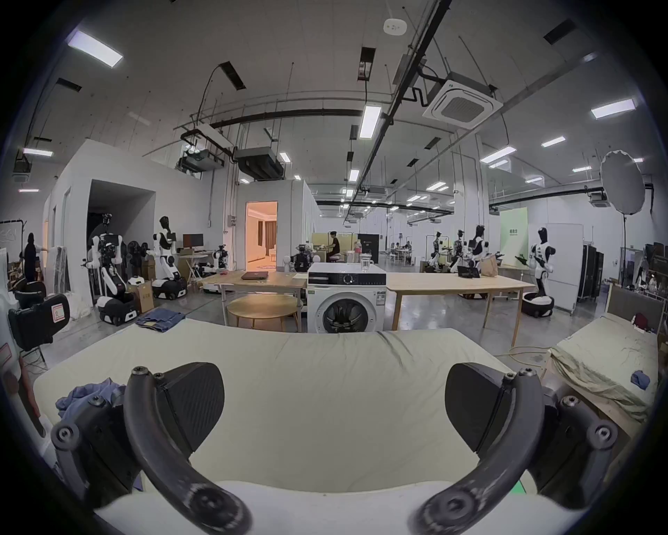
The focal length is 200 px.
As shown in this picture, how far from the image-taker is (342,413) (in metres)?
0.476

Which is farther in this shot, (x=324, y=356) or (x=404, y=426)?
(x=324, y=356)

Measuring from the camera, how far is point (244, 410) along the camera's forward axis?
446 millimetres

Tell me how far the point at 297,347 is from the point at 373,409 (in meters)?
0.471

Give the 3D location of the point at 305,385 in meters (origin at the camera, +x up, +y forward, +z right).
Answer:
(-0.402, 0.601, -0.099)

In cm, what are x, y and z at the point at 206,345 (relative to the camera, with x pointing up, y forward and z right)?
(-36.4, 75.7, -59.9)

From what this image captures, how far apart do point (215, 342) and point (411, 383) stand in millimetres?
870

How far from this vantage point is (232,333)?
92.2 cm

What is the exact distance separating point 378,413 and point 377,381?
160mm

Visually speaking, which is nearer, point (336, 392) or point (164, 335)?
point (336, 392)

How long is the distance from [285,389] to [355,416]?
24.7 centimetres

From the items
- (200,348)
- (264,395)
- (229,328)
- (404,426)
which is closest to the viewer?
(404,426)

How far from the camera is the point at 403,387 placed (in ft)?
1.899

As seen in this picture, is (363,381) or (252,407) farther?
(363,381)

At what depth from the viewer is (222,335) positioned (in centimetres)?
88.1

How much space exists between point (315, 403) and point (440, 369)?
1.643 feet

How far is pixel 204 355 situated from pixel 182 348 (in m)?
0.140

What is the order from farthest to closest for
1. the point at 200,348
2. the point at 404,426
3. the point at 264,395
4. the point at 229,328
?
the point at 229,328 → the point at 200,348 → the point at 264,395 → the point at 404,426

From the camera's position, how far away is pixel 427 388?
557 mm

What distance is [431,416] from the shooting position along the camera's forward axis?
1.395ft

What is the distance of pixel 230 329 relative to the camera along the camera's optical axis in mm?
962

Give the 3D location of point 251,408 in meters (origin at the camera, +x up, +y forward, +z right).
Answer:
(-0.417, 0.461, -0.246)

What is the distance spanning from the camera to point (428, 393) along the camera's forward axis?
1.744 feet
